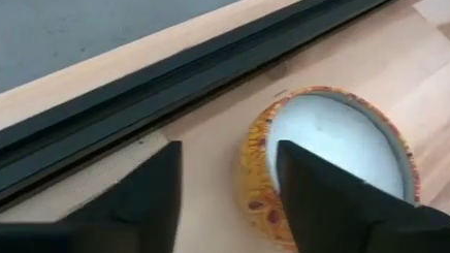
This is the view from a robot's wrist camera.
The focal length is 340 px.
In the plane perpendicular to the gripper's axis, the tool must move to align with the black rail at (x=178, y=88) by twenty-one millimetres left and nine millimetres up.
Only counting the approach direction, the black rail at (x=178, y=88) is forward of the fingertip plane by forty-seven millimetres.
